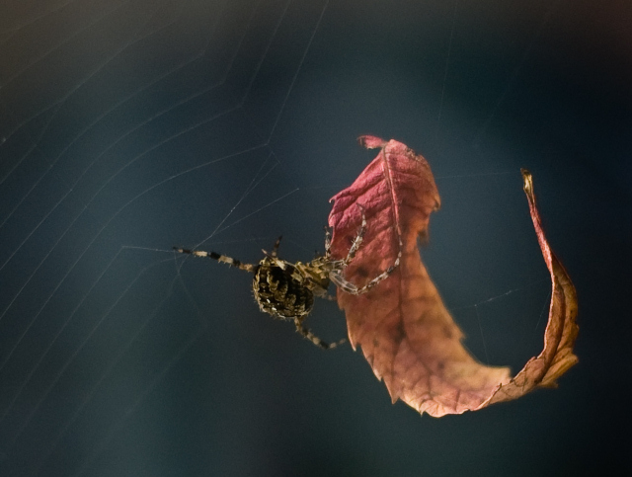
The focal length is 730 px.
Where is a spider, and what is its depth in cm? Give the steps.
Position in the image: (298, 280)
Endpoints: (174, 249), (387, 277)
Size in the image = √((387 - 174)² + (277 - 249)²) = 215 px
Actual size ≈ 3.4 cm
Depth = focal length × actual size / size in the image = 730 × 3.4 / 215 = 11.5 cm
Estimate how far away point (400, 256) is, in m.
0.08
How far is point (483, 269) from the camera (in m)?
0.14
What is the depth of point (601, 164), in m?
0.14
